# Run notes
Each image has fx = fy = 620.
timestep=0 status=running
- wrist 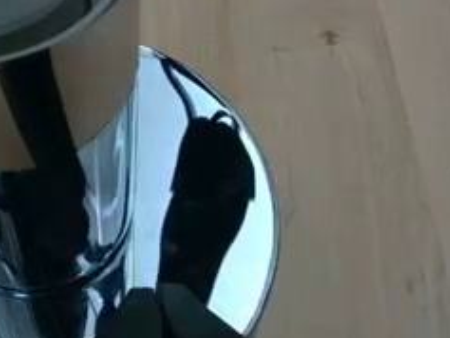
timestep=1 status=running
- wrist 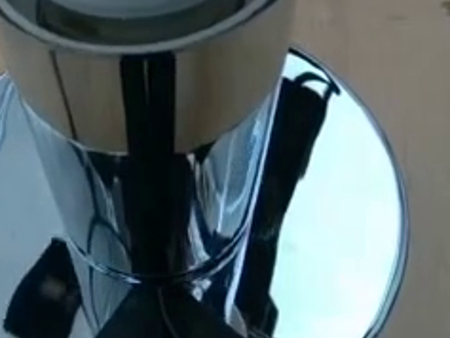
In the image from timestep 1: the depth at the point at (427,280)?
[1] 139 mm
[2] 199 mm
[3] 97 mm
1
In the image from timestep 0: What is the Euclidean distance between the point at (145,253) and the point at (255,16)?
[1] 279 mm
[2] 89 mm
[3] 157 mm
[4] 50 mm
2
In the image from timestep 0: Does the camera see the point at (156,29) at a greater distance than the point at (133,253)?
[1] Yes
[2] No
1
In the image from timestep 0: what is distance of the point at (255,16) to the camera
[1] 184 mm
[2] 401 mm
1
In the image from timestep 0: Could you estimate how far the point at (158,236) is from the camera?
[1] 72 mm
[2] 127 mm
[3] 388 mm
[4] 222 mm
2
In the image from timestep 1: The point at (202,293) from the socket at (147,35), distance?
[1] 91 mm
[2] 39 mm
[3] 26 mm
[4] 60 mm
4
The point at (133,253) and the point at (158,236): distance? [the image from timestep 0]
7 mm
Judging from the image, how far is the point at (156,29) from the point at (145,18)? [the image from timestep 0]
6 mm
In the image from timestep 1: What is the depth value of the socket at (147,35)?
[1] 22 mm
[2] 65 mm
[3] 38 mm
2
